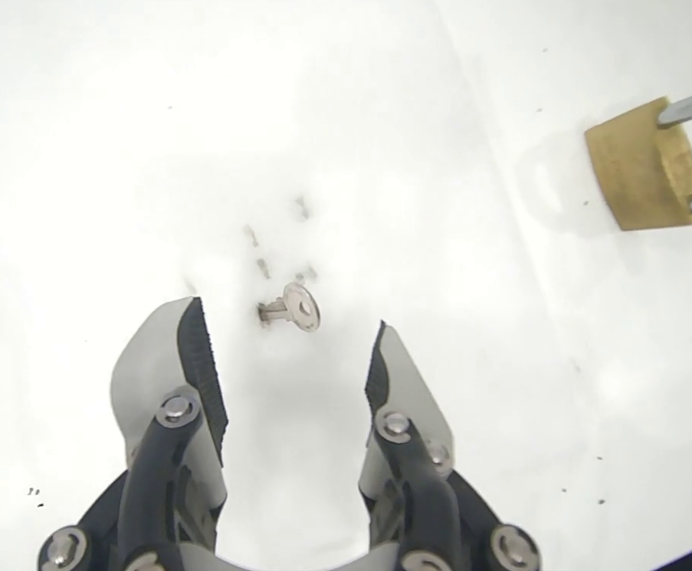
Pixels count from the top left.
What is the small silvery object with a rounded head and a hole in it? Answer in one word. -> Key
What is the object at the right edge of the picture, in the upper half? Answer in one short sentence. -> It is a brass-coloured padlock.
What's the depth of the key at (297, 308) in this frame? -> Depth: 15.4 centimetres.
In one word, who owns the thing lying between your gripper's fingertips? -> Unknown
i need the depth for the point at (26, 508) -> Roughly 15.2 centimetres from the viewpoint.
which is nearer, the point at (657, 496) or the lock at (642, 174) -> The lock at (642, 174) is in front.
